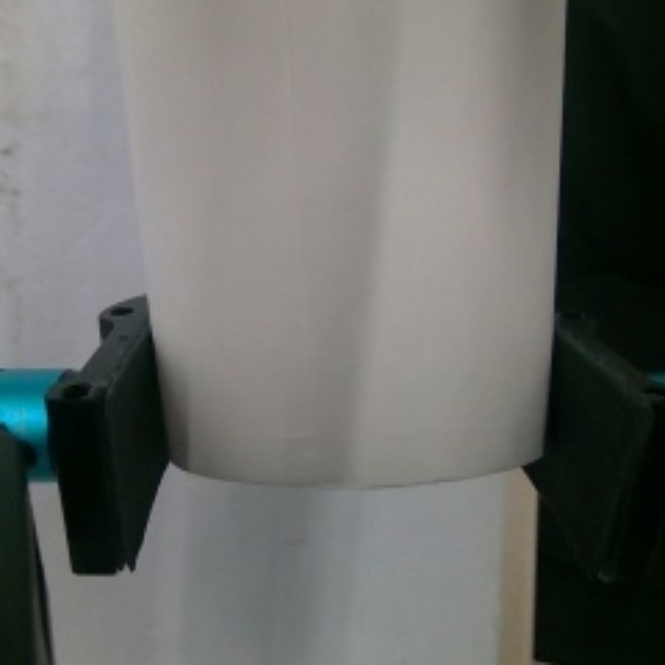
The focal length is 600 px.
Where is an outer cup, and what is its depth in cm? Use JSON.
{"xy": [344, 120], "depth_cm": 5.9}
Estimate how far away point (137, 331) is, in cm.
8.0
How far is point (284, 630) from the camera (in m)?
0.173
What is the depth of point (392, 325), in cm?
6.3
